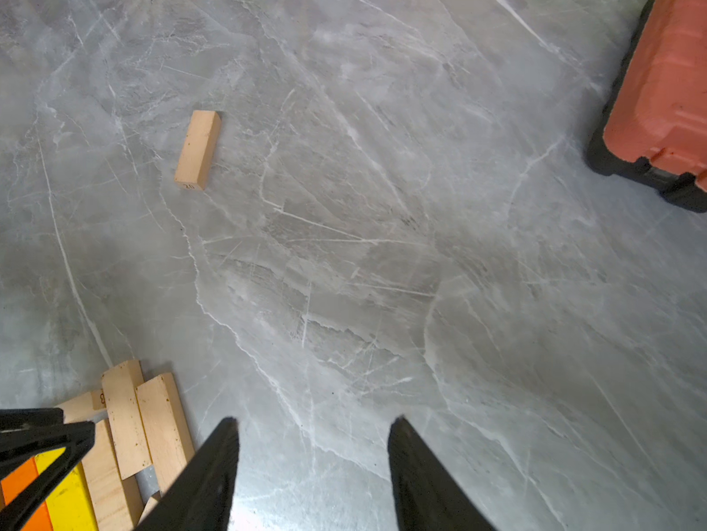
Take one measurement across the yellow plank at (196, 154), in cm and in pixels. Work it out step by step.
Actual size: about 7.8 cm
Endpoints: (188, 188), (207, 111)
Size in pixels = sqrt((207 - 188)^2 + (188 - 111)^2) = 79 px
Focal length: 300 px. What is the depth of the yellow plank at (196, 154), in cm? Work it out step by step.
Distance from the camera = focal length * actual size / size in pixels = 300 * 7.8 / 79 = 29.6 cm
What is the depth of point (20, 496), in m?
0.146
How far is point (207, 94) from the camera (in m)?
0.320
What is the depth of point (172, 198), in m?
0.290
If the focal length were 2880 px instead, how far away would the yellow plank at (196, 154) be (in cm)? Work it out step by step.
Distance from the camera = focal length * actual size / size in pixels = 2880 * 7.8 / 79 = 284.4 cm
